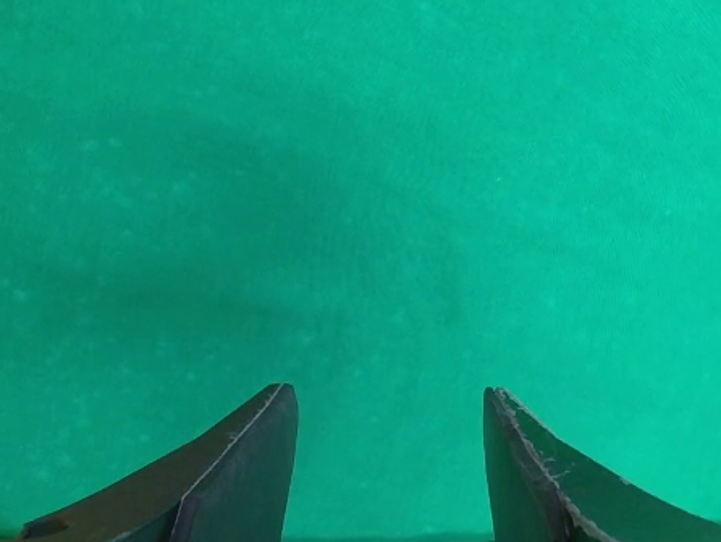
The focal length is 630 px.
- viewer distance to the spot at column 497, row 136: 8.0 inches
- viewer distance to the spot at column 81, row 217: 6.7 inches
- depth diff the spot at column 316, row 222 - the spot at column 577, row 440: -2.3 inches
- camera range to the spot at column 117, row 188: 6.7 inches
